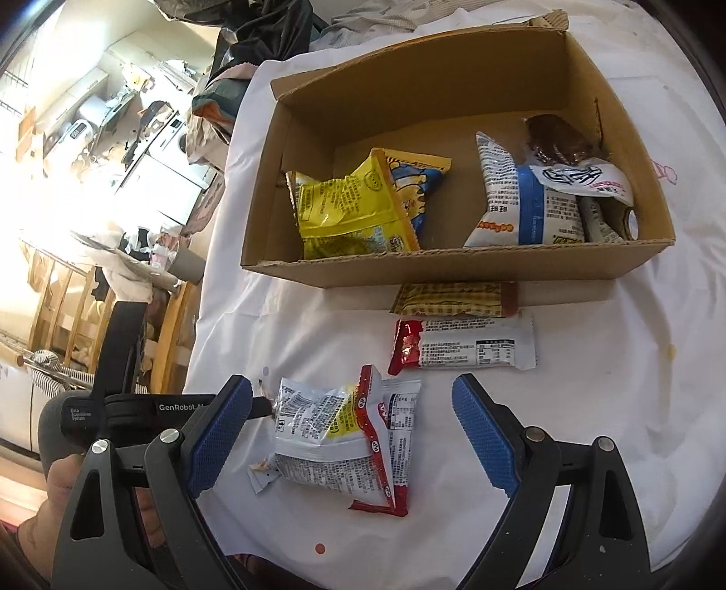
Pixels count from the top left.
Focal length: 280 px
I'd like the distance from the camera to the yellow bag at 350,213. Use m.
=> Its depth is about 0.177m.
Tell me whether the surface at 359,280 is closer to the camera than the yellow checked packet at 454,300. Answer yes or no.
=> No.
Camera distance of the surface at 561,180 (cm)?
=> The camera is 11.4cm from the surface at 561,180.
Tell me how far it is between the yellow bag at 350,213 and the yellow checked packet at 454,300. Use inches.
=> It comes to 3.7in.
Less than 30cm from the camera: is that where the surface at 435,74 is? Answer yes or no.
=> Yes.
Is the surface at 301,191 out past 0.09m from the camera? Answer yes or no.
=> Yes.
